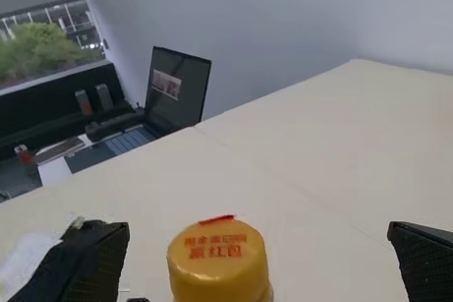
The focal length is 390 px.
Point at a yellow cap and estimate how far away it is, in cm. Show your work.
Location: (216, 259)
Endpoints: (170, 283), (267, 267)
Apparent size = √((267 - 170)² + (283 - 267)²) = 98 px
Physical size ≈ 2.4 cm
Distance = focal length × physical size / apparent size = 390 × 2.4 / 98 = 9.6 cm
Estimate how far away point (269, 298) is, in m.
0.099
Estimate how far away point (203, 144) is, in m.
0.625
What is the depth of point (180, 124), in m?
0.954
